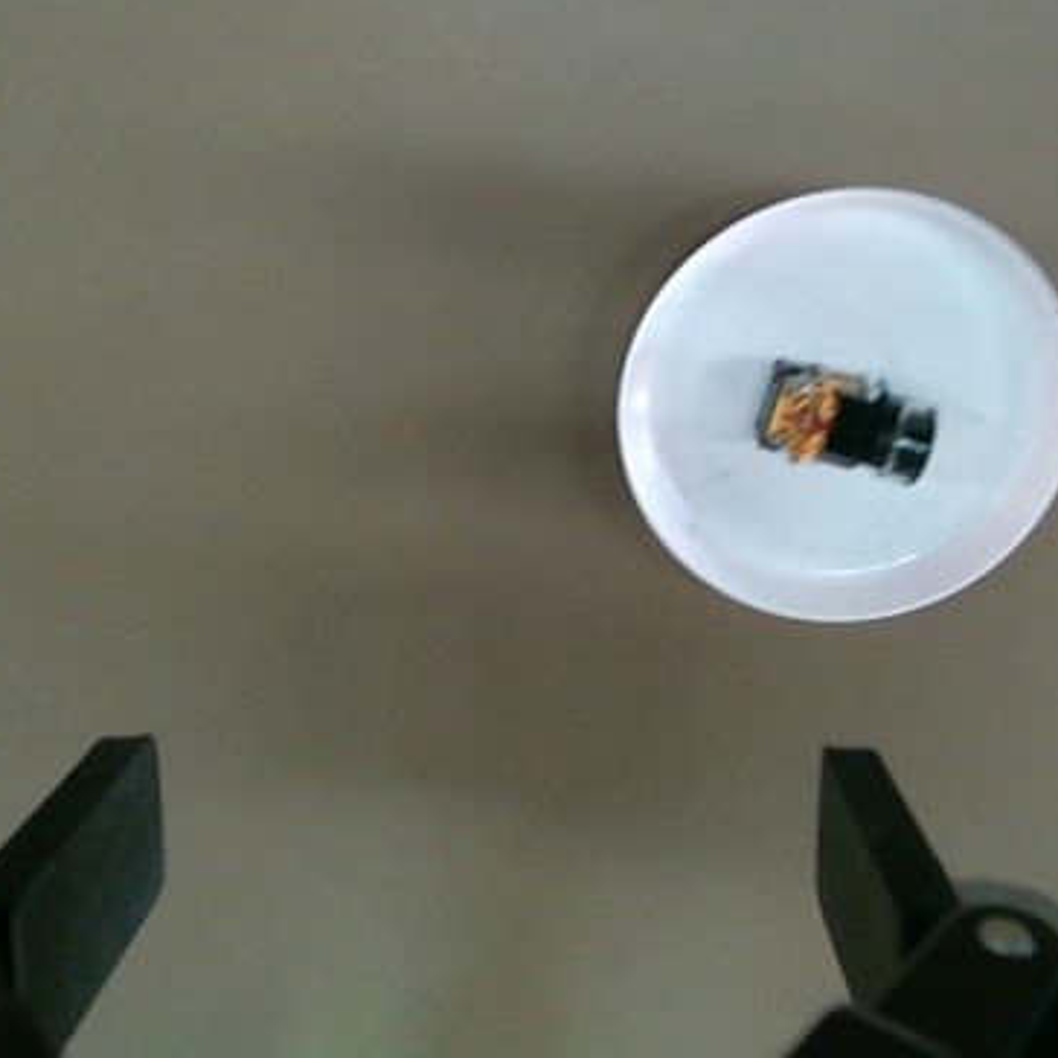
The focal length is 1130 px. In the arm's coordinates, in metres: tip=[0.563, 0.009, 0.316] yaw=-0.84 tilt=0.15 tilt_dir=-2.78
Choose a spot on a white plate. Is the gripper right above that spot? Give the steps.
White plate: pixel (899, 289)
Spot straight below the gripper: (580, 318)
Error right in the image ≈ 0.130 m
Error up in the image ≈ 0.013 m
Image right, in the arm's axes = (cos(yaw), sin(yaw)) = (cos(-0.84), sin(-0.84)) = (0.667, -0.745)
Image up, in the arm's axes = (-sin(yaw), cos(yaw)) = (0.745, 0.667)
Move = error right × image right + error up × image up = 0.130 × (0.667, -0.745) + 0.013 × (0.745, 0.667) = (0.096, -0.088) m
Goal = tip + move = (0.563, 0.009) + (0.096, -0.088) = (0.659, -0.079) m
Length of the move = √(0.096² + (-0.088)²) = 0.130 m
Lined up (within 0.02 m)? 0.130 ≥ 0.02, so no
